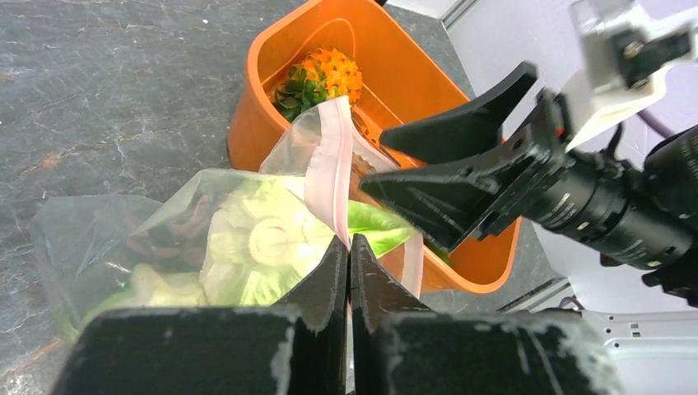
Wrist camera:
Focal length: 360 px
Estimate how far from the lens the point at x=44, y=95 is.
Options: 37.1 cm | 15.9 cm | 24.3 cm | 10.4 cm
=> 37.1 cm
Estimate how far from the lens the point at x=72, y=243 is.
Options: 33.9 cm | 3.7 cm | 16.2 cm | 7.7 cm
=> 33.9 cm
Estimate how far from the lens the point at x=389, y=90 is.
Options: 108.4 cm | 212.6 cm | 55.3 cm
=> 55.3 cm
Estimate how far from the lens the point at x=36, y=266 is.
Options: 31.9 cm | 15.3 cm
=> 31.9 cm
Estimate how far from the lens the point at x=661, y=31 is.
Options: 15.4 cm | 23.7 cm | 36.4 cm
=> 15.4 cm
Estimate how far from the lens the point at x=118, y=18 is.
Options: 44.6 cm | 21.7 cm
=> 44.6 cm
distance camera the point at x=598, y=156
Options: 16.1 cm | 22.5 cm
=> 22.5 cm
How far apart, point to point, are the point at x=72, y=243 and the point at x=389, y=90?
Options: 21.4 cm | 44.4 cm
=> 44.4 cm
